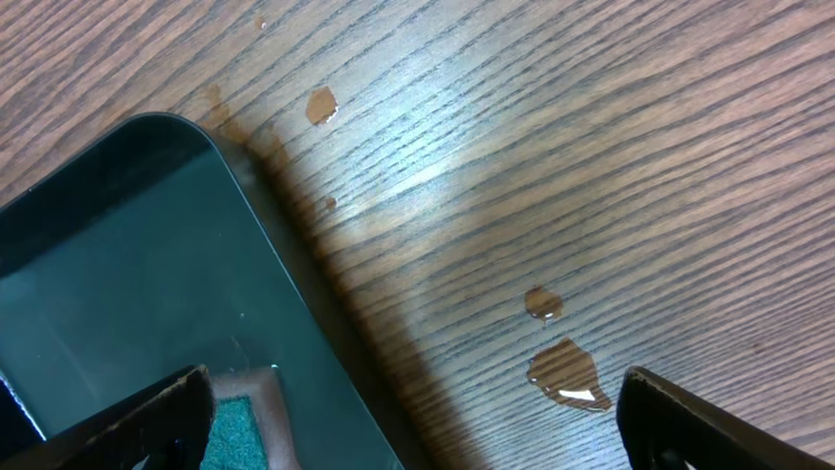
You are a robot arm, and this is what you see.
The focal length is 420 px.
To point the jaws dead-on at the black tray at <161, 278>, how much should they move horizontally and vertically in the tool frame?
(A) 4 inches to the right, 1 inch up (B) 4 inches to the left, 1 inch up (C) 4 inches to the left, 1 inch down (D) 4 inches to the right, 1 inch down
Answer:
(C)
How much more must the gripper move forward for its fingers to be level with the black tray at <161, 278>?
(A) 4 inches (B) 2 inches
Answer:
(A)
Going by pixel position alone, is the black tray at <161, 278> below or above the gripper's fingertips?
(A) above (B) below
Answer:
(A)
